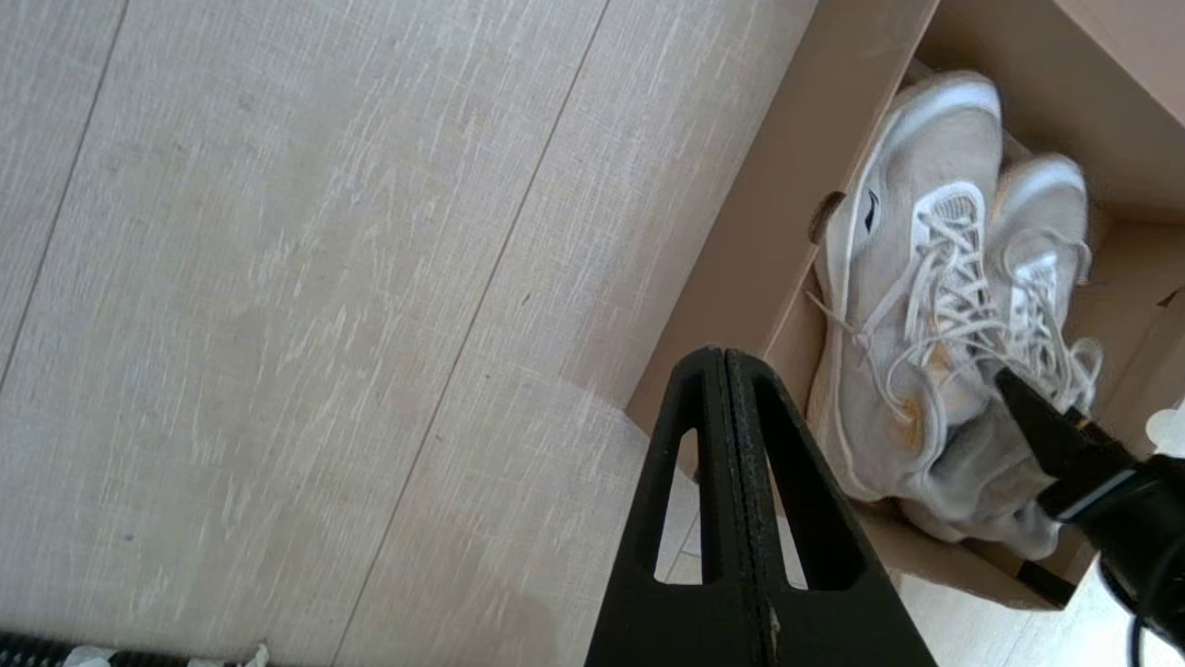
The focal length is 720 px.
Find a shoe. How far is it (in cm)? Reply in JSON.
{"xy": [901, 386], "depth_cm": 46.8}
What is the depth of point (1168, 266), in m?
0.54
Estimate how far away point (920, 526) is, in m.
0.55
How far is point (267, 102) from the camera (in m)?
0.38
